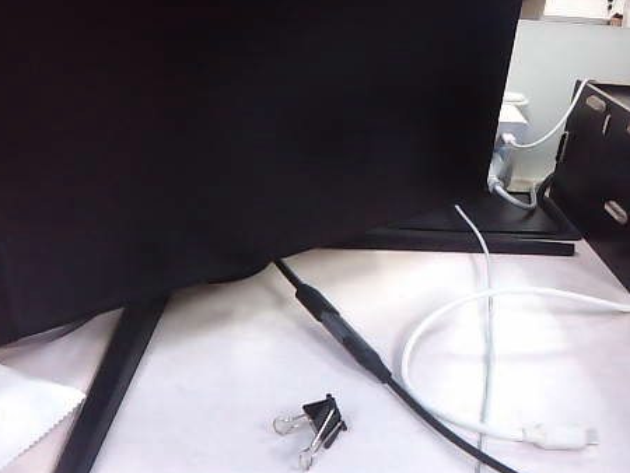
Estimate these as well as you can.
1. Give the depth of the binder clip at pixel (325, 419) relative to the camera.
About 31.4 centimeters.
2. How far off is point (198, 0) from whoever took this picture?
About 30.3 centimeters.
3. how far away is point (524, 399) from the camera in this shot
About 36.1 centimeters.
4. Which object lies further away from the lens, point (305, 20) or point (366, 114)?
Point (366, 114).
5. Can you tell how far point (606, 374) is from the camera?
About 38.6 centimeters.
